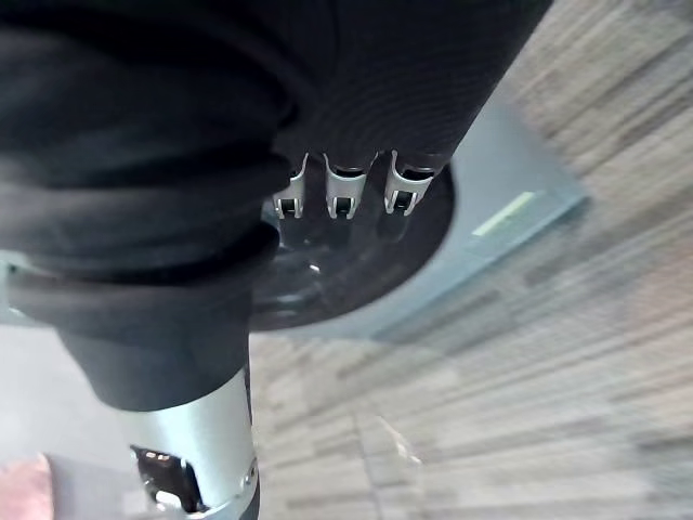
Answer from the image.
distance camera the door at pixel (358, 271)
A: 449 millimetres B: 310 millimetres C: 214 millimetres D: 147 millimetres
A
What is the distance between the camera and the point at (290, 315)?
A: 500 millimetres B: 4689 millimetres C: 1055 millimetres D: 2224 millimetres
A
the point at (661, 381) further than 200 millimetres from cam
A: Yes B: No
A
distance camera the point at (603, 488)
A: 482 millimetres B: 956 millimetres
A
